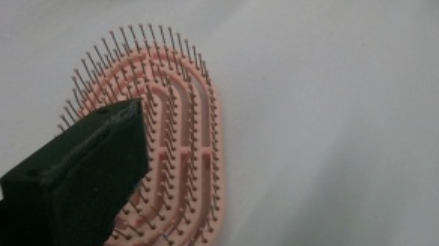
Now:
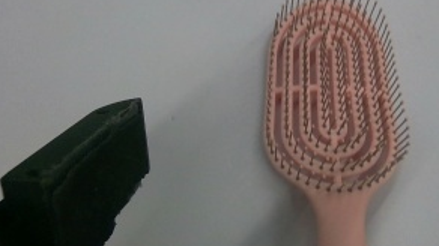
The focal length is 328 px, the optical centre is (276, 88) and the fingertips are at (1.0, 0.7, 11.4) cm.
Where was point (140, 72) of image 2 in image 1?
out of view
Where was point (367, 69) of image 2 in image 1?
[191, 123]
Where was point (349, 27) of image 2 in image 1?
[174, 77]
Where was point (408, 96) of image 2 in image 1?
[246, 148]
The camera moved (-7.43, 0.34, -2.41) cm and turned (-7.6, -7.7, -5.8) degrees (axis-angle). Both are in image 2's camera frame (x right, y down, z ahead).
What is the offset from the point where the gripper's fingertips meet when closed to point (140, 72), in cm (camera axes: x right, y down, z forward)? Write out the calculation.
Match in image 1: out of view, so can't triangulate
Depth by eye ≈ 20.5 cm
Right of the camera = (x - centre x) × depth / focal length = (140 - 276) × 20.5 / 328 = -8.5 cm
Down from the camera = (y - centre y) × depth / focal length = (72 - 88) × 20.5 / 328 = -1.0 cm
From the fingertips = (right, down, depth) - fingertips = (-8.5, -1.0, 20.5) - (1.0, 0.7, 11.4) = (-9.5, -1.7, 9.1) cm
Between the fingers? no
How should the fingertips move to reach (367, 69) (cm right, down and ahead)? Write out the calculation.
Match in image 1: (191, 123)
Lens distortion: small
With the camera's turn undone = (191, 123) rotated by (7.6, 7.7, 5.8) degrees = (236, 73)
Shift in x = 236 - 367 = -131 px
Pixels from centre = 236 - 276 = -40 px
Depth = (focal length × move right - pixels from centre × move ahead) / shift = (328 × (-7.43) - (-40) × (-2.41)) / (-131) = (-2437.04 - 96.4) / (-131) = -2533.44 / (-131) = 19.3 cm
Right of the camera = (x - centre x) × depth / focal length = (367 - 276) × 19.3 / 328 = 5.4 cm
Down from the camera = (y - centre y) × depth / focal length = (69 - 88) × 19.3 / 328 = -1.1 cm
From the fingertips = (right, down, depth) - fingertips = (5.4, -1.1, 19.3) - (1.0, 0.7, 11.4) = (4.4, -1.8, 7.9) cm
Between the fingers? no
